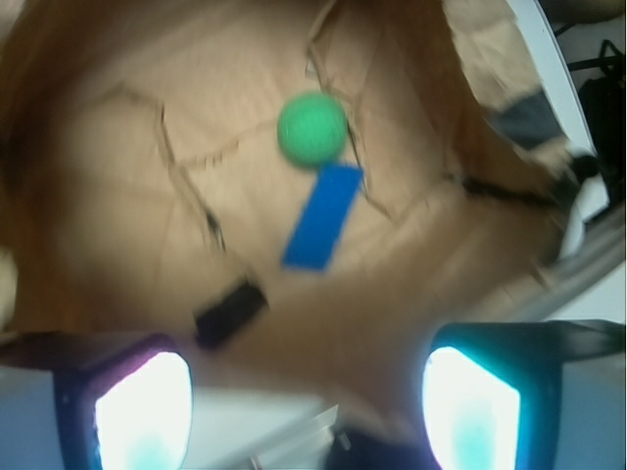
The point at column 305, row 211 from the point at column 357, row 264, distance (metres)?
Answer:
In the real scene, the point at column 305, row 211 and the point at column 357, row 264 are separated by 0.054 m, point to point.
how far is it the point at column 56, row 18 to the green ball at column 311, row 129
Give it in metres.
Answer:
The point at column 56, row 18 and the green ball at column 311, row 129 are 0.141 m apart.
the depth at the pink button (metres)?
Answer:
I can't find the pink button in this picture.
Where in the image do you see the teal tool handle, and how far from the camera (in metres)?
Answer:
I can't answer that: there isn't a teal tool handle in the photo.
